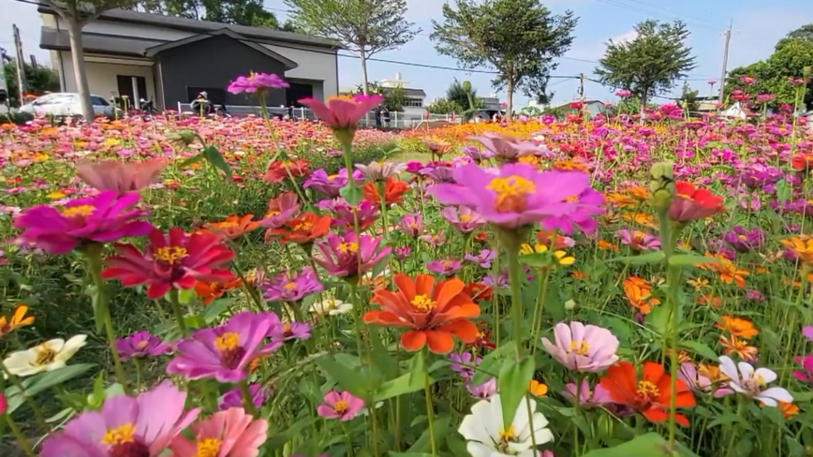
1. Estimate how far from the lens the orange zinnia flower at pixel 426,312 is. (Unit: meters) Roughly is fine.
0.37 m
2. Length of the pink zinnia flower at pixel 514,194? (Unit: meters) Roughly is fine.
0.08 m
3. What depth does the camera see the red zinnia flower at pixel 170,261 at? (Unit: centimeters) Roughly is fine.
34 cm
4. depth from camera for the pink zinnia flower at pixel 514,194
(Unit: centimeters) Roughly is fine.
30 cm
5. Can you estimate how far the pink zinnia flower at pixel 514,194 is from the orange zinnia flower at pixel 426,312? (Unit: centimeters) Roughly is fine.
10 cm
